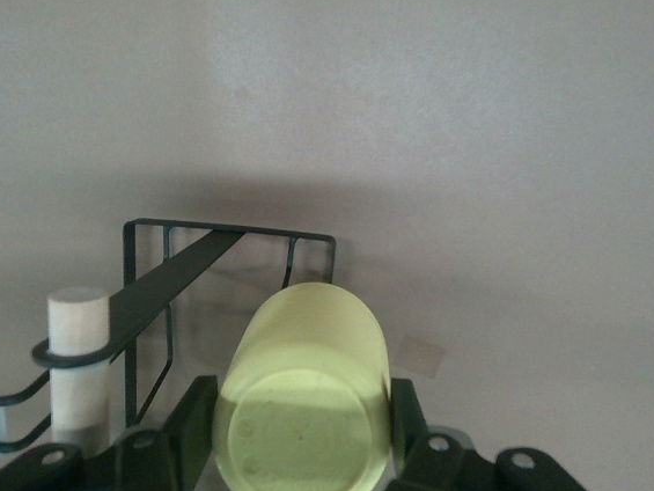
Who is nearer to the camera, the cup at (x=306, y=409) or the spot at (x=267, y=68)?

cup at (x=306, y=409)

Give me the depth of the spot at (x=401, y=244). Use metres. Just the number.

0.281

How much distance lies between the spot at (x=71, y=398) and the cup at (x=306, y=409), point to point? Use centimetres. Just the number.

6.3

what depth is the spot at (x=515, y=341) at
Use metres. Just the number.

0.292

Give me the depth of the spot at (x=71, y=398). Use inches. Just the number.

4.5

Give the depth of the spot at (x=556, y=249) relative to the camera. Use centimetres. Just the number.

27.8

